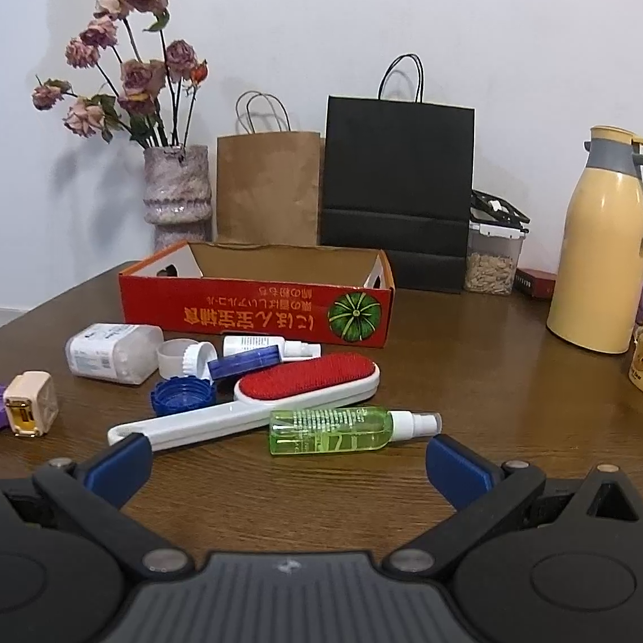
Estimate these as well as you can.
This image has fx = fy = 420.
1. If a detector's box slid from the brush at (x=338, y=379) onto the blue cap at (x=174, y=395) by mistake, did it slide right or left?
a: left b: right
a
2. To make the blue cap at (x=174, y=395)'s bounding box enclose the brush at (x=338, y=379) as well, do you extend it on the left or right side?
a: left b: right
b
